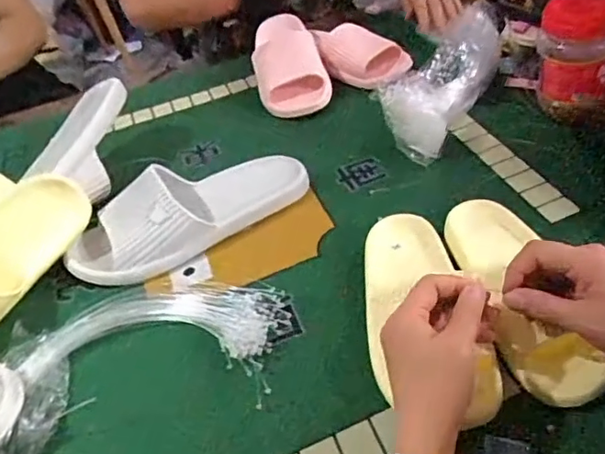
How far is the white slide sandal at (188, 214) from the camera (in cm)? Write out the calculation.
Opposite edges: (73, 276), (288, 156)
Actual span: about 28.8 cm
Apparent span = sqrt((288 - 73)^2 + (276 - 156)^2) = 246 px
Focal length: about 570 px
Distance from the camera = focal length * actual span / apparent span = 570 * 28.8 / 246 = 66.7 cm
